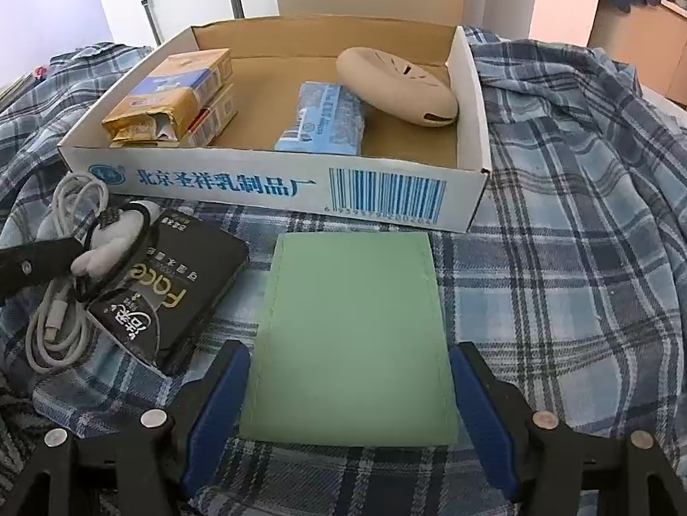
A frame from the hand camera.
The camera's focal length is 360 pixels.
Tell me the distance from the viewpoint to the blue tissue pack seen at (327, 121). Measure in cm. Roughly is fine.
The depth is 18 cm.
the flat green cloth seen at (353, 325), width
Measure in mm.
72 mm, roughly.
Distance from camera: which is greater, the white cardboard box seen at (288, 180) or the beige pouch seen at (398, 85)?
The beige pouch, by depth.
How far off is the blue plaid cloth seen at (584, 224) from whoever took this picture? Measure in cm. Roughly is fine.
Looks like 17 cm.
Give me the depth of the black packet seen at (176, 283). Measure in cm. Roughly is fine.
It's roughly 13 cm from the lens.
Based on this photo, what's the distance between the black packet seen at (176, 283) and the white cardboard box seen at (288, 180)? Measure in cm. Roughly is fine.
Straight line: 7 cm.
